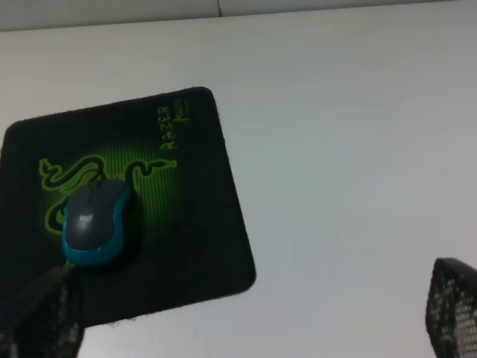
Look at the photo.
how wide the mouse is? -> approx. 2 in
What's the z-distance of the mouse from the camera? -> approx. 16 in
